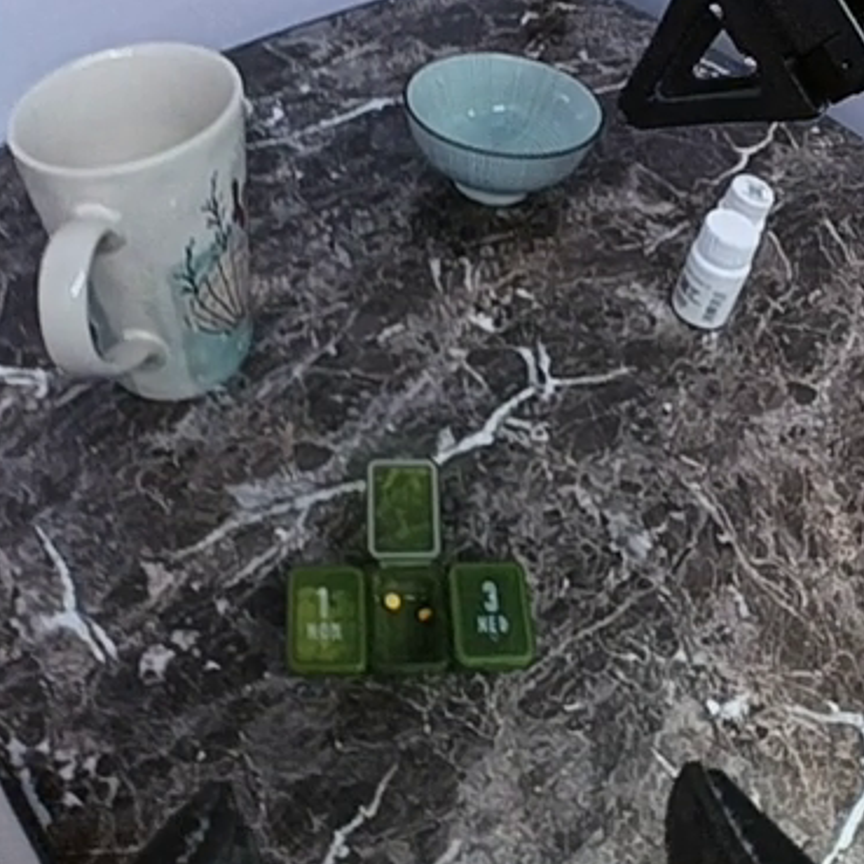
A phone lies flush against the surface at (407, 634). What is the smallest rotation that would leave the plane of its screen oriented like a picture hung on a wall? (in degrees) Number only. 74
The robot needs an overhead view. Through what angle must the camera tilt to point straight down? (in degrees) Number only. 35
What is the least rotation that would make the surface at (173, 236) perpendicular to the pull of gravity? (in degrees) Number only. 87
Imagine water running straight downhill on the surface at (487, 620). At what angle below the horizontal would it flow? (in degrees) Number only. 2
